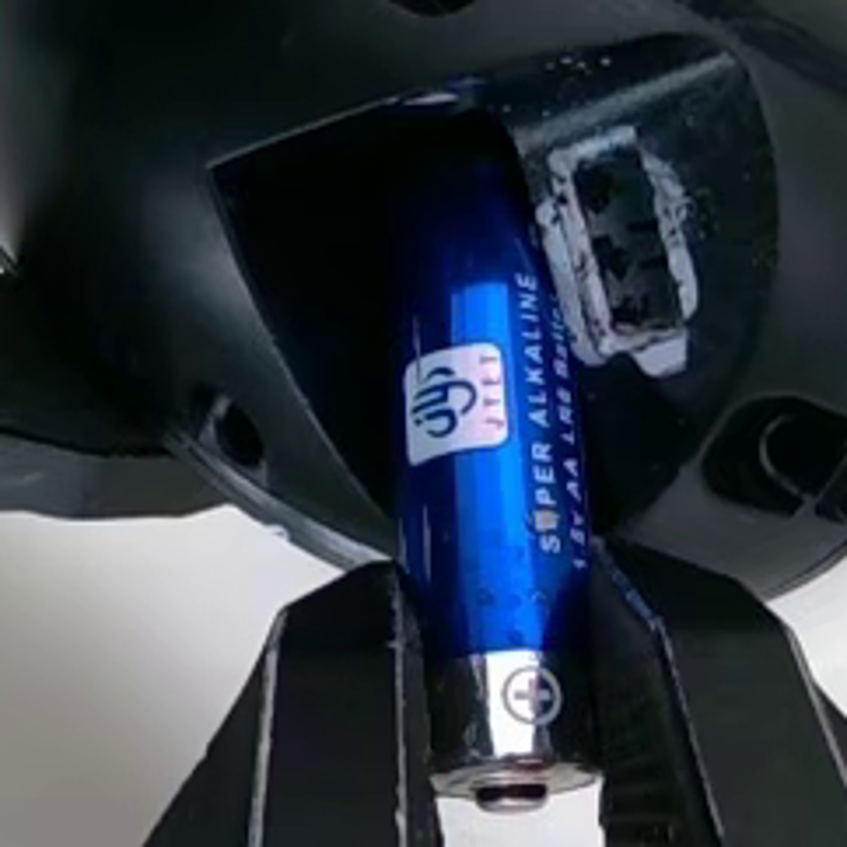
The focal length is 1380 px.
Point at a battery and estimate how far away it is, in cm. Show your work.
Pixel: (495, 537)
Edge pixels: (466, 145), (513, 805)
Size in the image = sqrt((513 - 466)**2 + (805 - 145)**2) = 662 px
Actual size ~ 4.9 cm
Distance from the camera = focal length * actual size / size in the image = 1380 * 4.9 / 662 = 10.2 cm
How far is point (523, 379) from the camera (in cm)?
10.0
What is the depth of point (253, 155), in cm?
10.1
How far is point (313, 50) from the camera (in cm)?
9.6
